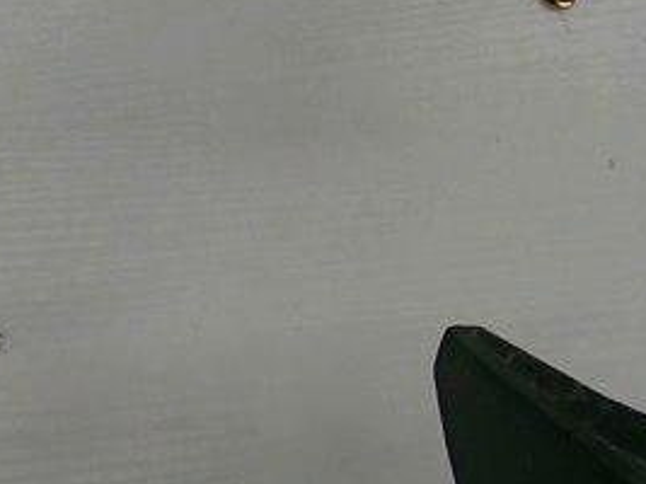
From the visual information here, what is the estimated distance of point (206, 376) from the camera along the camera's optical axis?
28.5 cm

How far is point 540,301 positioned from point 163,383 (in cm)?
11.9

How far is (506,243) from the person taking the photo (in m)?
0.30

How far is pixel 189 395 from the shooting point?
0.933ft

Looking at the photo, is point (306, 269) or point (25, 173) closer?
point (25, 173)

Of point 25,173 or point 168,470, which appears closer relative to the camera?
point 25,173

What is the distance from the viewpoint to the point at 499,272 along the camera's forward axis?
30.0 centimetres

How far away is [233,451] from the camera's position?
29.0 cm

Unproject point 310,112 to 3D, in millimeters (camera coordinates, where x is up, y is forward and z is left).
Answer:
(38, 281, 4)

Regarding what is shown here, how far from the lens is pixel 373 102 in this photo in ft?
0.93

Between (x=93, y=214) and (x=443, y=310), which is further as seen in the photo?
(x=443, y=310)

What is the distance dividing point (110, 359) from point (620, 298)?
6.28 inches

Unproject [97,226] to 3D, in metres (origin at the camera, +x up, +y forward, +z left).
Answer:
(0.005, 0.272, 0.066)

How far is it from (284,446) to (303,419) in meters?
0.01

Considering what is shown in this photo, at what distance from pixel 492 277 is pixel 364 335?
1.71 inches

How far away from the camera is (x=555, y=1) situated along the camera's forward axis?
11.49 inches

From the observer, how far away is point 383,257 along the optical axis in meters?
0.29

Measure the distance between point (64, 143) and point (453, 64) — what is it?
0.12 meters

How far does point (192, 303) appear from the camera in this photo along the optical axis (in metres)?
0.28

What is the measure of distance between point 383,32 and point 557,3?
0.176ft

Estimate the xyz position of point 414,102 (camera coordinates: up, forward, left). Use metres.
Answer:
(0.041, 0.287, -0.027)
